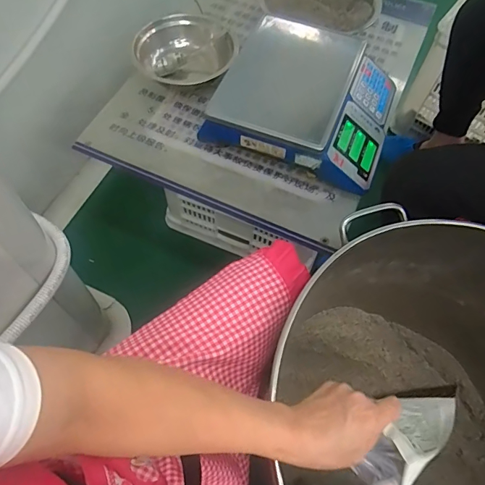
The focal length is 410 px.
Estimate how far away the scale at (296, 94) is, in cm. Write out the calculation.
Edge pixels: (214, 91), (382, 148)
Real size ≈ 34.2 cm
Size in the image = √((382 − 214)² + (148 − 91)²) = 177 px
Distance from the camera = focal length × real size ÷ size in the image = 410 × 34.2 ÷ 177 = 79.2 cm
